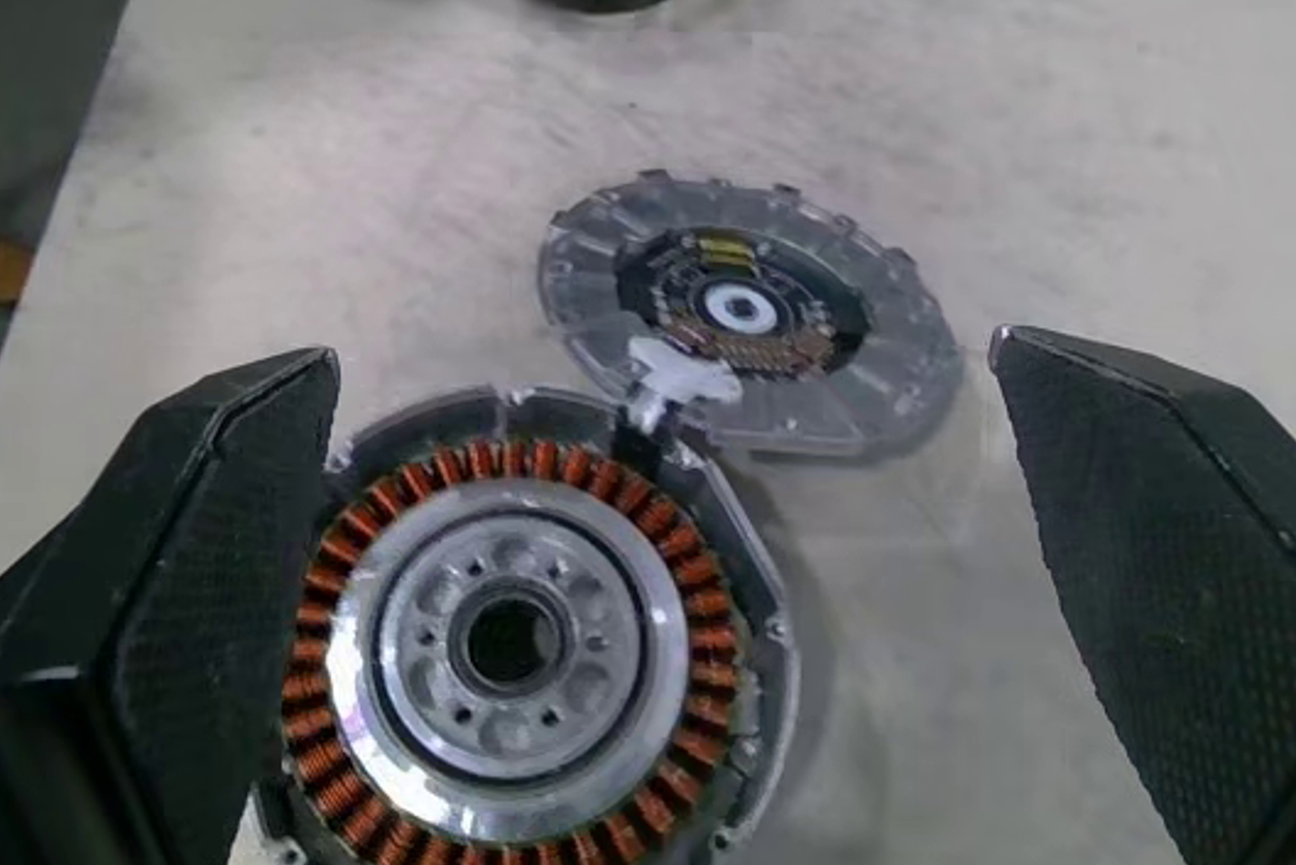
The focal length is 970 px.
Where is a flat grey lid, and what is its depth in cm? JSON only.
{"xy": [745, 309], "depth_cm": 21.8}
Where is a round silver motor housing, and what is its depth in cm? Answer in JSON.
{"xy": [518, 635], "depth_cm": 16.3}
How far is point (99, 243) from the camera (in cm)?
24.4
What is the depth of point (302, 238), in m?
0.246
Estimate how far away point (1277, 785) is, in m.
0.062
